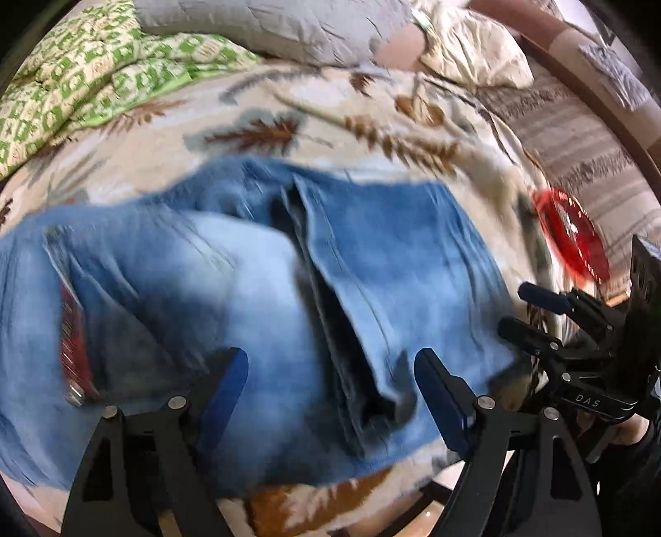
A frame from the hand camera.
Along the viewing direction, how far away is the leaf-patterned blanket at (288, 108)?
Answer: 25.9 cm
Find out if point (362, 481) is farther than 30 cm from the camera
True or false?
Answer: false
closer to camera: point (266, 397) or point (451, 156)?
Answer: point (266, 397)
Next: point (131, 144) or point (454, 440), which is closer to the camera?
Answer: point (454, 440)
